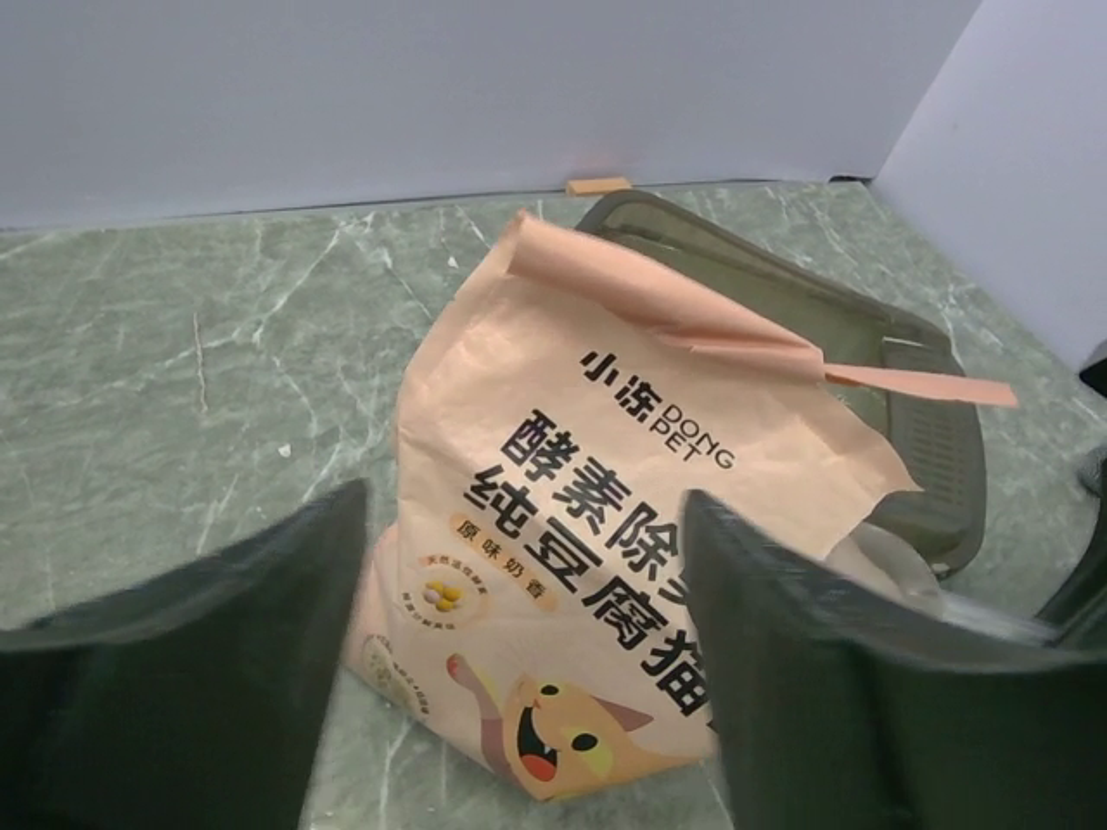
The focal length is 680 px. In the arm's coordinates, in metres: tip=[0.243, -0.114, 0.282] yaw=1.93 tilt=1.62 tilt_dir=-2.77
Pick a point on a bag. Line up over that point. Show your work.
Bag: at (585, 384)
Where the gripper would land: (436, 802)
Error right in the image: about 0.028 m
Error up in the image: about 0.095 m
Image right, in the arm's axes = (cos(yaw), sin(yaw)) = (cos(1.93), sin(1.93)) = (-0.352, 0.936)
Image up, in the arm's axes = (-sin(yaw), cos(yaw)) = (-0.936, -0.352)
Move = error right * image right + error up * image up = 0.028 * (-0.352, 0.936) + 0.095 * (-0.936, -0.352) = (-0.099, -0.007) m
New position = tip + move = (0.243, -0.114) + (-0.099, -0.007) = (0.144, -0.121) m
Distance to move = sqrt((-0.099)^2 + (-0.007)^2) = 0.099 m
Lined up before moving (within 0.02 m)? 0.099 >= 0.02, so no
